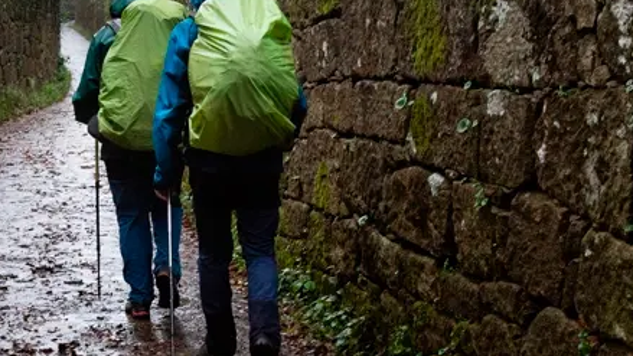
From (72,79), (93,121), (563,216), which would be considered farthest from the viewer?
(72,79)

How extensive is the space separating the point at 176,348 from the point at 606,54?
3396mm

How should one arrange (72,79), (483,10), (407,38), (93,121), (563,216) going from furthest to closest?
1. (72,79)
2. (93,121)
3. (407,38)
4. (483,10)
5. (563,216)

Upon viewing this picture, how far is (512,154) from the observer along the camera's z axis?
14.5ft

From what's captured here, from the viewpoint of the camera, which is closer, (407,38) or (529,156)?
(529,156)

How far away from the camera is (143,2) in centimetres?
669

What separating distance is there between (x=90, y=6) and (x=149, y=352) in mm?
33932

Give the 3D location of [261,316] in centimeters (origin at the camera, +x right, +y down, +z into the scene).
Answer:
(-26, 66, 533)

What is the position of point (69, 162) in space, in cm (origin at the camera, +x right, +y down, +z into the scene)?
(-310, -19, 1436)

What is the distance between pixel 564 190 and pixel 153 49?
3306 millimetres

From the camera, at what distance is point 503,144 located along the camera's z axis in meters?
4.51

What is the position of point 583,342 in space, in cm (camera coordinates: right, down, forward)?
(92, 56, 378)

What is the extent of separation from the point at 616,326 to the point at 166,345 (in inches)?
133

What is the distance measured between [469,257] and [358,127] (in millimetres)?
1797

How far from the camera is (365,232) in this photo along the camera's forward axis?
6203 millimetres

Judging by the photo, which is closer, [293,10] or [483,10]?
[483,10]

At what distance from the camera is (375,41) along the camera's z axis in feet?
20.3

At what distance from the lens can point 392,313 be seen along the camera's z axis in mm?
5696

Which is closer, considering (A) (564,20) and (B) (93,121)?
(A) (564,20)

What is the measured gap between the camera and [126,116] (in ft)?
21.7

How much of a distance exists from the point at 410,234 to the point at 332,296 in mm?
1290

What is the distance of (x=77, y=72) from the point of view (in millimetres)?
29349

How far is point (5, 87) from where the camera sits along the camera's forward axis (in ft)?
63.9
